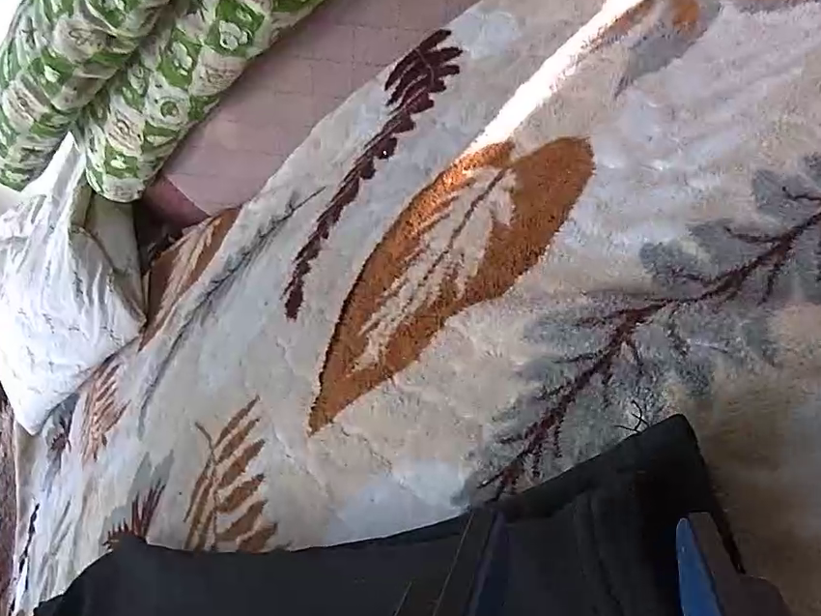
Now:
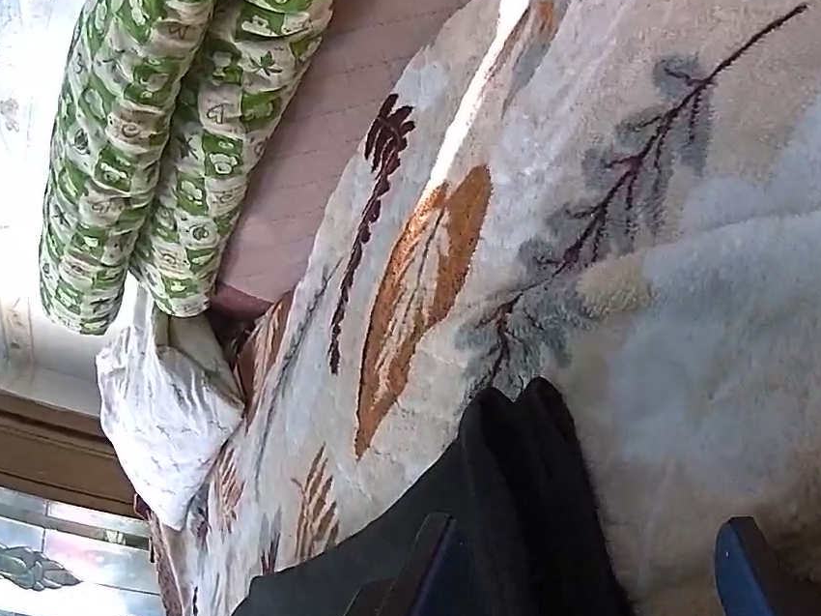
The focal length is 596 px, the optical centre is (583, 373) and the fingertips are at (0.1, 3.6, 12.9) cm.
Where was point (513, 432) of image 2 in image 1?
[670, 480]
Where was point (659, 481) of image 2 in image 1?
out of view
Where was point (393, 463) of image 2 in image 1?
[372, 453]
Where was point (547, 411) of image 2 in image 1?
[697, 459]
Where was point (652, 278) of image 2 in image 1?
out of view
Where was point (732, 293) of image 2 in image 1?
out of view
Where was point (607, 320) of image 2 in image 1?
[790, 371]
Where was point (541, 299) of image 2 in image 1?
[706, 321]
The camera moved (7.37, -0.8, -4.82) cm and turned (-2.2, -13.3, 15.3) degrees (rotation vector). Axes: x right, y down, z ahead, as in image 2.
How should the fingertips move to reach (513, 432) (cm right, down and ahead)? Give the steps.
Match in image 1: (670, 480)
Lens distortion: small
Corrected for the turn = (670, 480) rotated by (2.2, 13.3, -15.3) degrees = (841, 416)
Shift in x = 841 - 513 = 328 px
Pixels from centre = 841 - 583 = 258 px
Depth = (focal length · move right - pixels from centre · move ahead) / shift = (596 · 7.37 - 258 · (-4.82)) / 328 = (4392.52 - (-1243.56)) / 328 = 5636.08 / 328 = 17.2 cm
Right of the camera = (x - centre x) · depth / focal length = (513 - 583) · 17.2 / 596 = -2.0 cm
Down from the camera = (y - centre y) · depth / focal length = (432 - 373) · 17.2 / 596 = 1.7 cm
Offset = (right, down, depth) - fingertips = (-2.0, 1.7, 17.2) - (0.1, 3.6, 12.9) = (-2.1, -1.9, 4.3) cm
Is that point where the fingertips would close? no
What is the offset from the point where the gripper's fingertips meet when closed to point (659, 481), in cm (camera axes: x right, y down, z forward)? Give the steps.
Match in image 1: out of view, so can't triangulate
Depth ≈ 15.0 cm
Right of the camera = (x - centre x) · depth / focal length = (659 - 583) · 15.0 / 596 = 1.9 cm
Down from the camera = (y - centre y) · depth / focal length = (481 - 373) · 15.0 / 596 = 2.7 cm
Offset = (right, down, depth) - fingertips = (1.9, 2.7, 15.0) - (0.1, 3.6, 12.9) = (1.8, -0.9, 2.1) cm
Is that point where the fingertips would close? no
